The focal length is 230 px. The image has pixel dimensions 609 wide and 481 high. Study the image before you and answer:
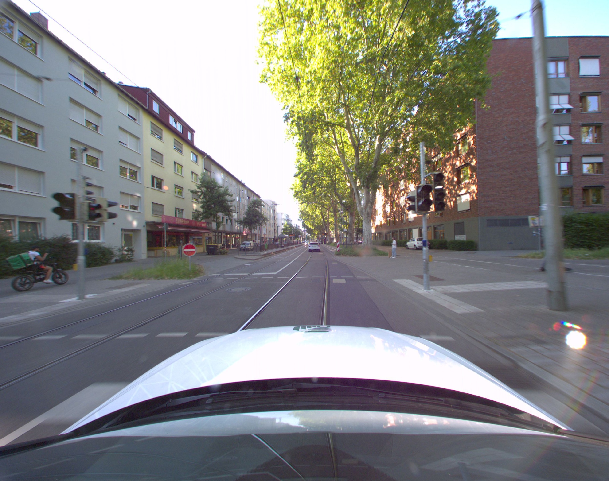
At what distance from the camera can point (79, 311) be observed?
5.52 m

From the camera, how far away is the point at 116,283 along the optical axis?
9404mm

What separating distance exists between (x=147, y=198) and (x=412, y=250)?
29.2 meters

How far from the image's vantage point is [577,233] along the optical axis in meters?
14.4

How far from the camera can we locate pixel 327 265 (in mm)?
14416

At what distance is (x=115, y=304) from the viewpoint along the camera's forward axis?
6.09 metres

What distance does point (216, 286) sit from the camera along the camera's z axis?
8.07 m

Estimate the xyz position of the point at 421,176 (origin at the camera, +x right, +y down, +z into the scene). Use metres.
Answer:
(3.48, -1.90, 7.00)

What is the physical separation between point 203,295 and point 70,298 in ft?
13.7

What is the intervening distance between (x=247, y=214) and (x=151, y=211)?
900 inches

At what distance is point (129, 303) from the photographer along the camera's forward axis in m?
6.02

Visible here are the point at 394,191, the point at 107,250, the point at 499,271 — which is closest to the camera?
the point at 499,271

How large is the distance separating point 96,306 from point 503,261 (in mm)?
17864

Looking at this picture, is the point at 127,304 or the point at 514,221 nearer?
the point at 127,304

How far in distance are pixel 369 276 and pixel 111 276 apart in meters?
12.1

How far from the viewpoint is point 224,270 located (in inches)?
502

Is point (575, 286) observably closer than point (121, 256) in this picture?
Yes

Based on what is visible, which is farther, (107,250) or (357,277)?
(107,250)

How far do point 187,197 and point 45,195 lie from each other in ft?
53.9

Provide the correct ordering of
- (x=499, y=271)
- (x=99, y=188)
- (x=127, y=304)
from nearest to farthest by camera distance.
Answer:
(x=127, y=304), (x=499, y=271), (x=99, y=188)

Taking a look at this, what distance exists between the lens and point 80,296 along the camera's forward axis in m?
6.86

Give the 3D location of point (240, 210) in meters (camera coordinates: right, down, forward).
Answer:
(-15.53, -6.51, 51.52)

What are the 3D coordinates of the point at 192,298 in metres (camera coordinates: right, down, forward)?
(-3.31, 1.66, 6.48)
